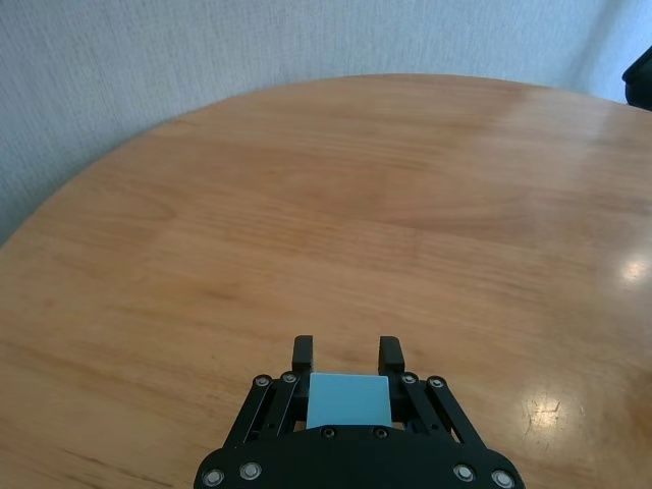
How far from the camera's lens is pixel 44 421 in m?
0.173

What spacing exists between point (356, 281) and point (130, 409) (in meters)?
0.130

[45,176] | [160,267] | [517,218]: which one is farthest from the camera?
[45,176]

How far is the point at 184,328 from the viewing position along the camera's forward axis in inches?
8.25

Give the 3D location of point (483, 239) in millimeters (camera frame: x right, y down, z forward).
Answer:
(105, -6, 257)

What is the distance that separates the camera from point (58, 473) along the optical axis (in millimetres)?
157

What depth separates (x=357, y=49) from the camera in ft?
1.808

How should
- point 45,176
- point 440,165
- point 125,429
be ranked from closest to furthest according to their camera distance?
point 125,429
point 440,165
point 45,176

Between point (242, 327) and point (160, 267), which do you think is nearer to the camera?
point (242, 327)

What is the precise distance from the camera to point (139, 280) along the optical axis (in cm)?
23.7

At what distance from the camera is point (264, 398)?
0.137 meters

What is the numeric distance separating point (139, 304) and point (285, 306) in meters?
0.083

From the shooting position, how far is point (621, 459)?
6.15 inches

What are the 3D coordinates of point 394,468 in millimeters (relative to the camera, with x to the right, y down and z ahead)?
(18, 53, 96)

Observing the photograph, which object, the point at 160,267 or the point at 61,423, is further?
the point at 160,267

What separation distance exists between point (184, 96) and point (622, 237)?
398 millimetres

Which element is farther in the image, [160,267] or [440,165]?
[440,165]

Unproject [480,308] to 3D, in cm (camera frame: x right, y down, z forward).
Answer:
(8.6, 3.2, 21.5)

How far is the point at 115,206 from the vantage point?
0.295m

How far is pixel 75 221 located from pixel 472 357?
0.894 ft

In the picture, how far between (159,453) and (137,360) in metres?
0.051

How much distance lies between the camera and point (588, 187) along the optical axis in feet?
0.979

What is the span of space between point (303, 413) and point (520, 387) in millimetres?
105
